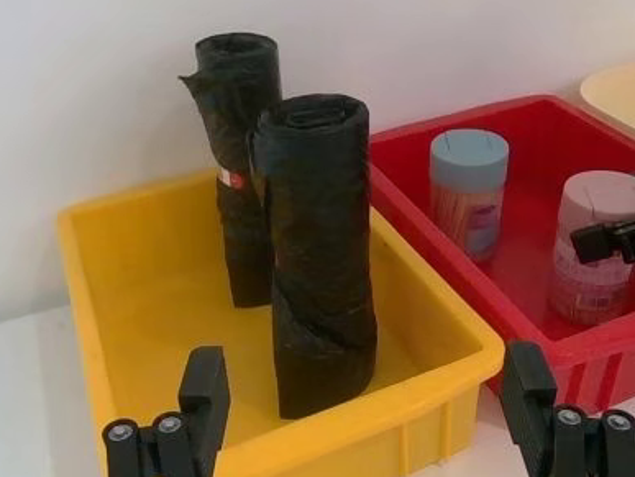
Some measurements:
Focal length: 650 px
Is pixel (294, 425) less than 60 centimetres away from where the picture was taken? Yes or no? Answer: yes
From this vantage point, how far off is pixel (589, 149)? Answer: roughly 46.1 centimetres
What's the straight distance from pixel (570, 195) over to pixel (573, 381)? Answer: roughly 10.8 centimetres
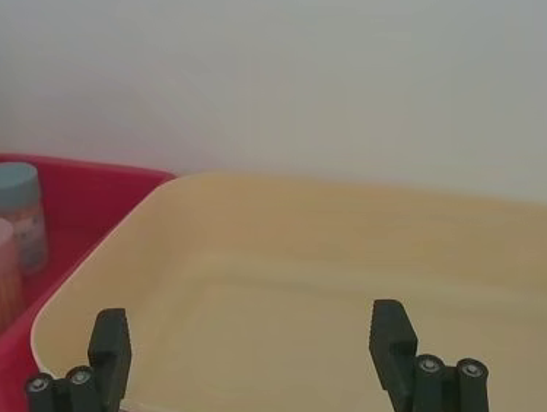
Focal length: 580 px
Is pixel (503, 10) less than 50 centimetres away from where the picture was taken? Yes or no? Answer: yes
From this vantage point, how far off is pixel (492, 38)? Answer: roughly 37.2 centimetres
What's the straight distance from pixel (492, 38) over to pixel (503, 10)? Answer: roughly 1.7 centimetres
